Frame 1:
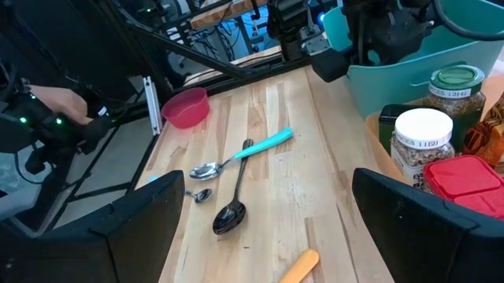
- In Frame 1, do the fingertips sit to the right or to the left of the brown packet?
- Left
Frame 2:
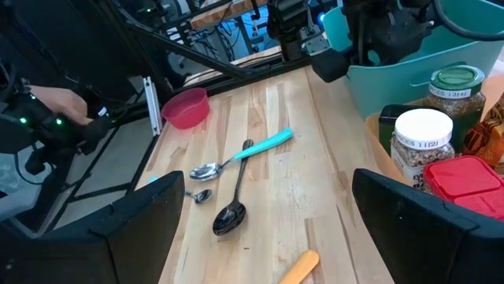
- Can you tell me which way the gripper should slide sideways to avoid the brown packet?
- Left
